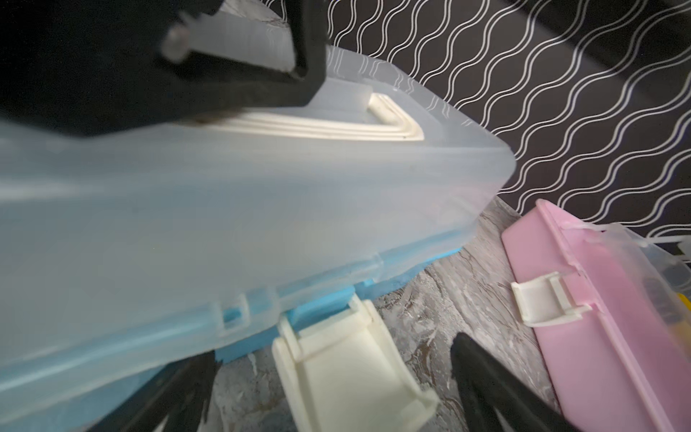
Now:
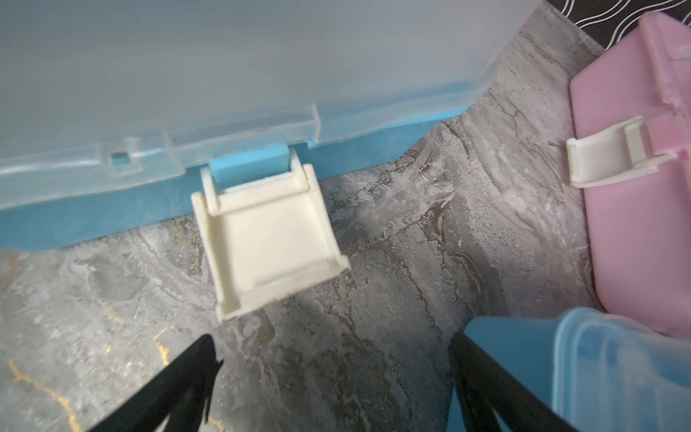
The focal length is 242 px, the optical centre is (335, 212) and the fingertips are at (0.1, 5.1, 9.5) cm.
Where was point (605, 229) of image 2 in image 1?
[560, 368]
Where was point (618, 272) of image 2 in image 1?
[583, 414]
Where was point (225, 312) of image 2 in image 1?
out of view
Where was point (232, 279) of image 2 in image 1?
out of view
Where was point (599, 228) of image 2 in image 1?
[555, 366]
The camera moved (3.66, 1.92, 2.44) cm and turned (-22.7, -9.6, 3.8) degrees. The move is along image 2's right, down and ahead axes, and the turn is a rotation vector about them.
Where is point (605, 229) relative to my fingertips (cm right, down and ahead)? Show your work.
Match in image 1: (560, 368)
Lens distortion: small, but non-square pixels can throw off triangulation
Depth by eye ≈ 20.8 cm
Right of the camera = (x - centre x) * depth / focal length = (605 - 335) * 20.8 / 242 = 23.2 cm
Down from the camera = (y - centre y) * depth / focal length = (229 - 212) * 20.8 / 242 = 1.5 cm
Offset = (right, down, depth) - fingertips = (23.2, 1.5, 20.8) - (0.1, 5.1, 9.5) = (23.1, -3.6, 11.3) cm
Between the fingers? no
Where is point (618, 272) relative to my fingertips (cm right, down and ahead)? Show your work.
Match in image 1: (583, 414)
Lens distortion: small, but non-square pixels can throw off triangulation
Depth by eye ≈ 19.4 cm
Right of the camera ≈ 22.7 cm
Down from the camera ≈ 4.6 cm
Offset = (right, down, depth) - fingertips = (22.7, 4.6, 19.4) - (0.1, 5.1, 9.5) = (22.6, -0.5, 9.9) cm
Between the fingers? no
